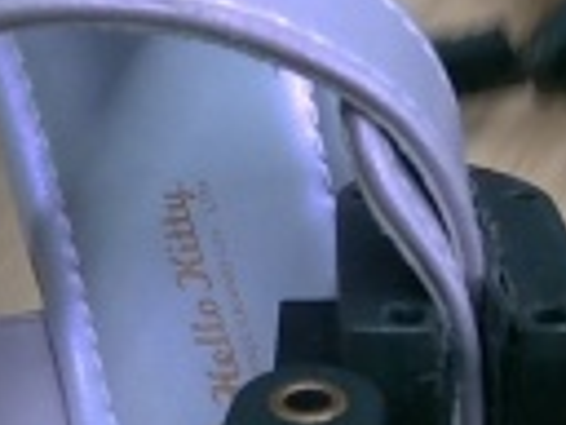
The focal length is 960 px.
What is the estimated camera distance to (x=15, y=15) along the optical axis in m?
0.07

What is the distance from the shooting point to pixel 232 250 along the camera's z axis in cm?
12.6

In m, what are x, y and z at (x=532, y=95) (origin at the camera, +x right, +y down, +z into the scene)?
(0.082, -0.038, 0.308)

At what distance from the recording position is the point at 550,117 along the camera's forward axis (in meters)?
0.31

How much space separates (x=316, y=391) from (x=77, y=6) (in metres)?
0.03

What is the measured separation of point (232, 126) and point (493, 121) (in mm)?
187

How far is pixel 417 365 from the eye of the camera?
0.258 ft

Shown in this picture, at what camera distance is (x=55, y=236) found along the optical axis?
125mm

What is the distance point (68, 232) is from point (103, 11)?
0.06 metres

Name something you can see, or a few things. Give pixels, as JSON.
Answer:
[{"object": "sandal", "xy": [130, 108]}]

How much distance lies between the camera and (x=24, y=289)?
0.758 ft

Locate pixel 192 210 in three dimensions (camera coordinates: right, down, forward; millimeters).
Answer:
(-12, 0, 126)

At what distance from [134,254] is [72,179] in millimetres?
13

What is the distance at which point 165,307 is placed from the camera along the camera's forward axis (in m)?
0.13

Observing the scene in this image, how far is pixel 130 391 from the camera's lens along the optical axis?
12.6 centimetres
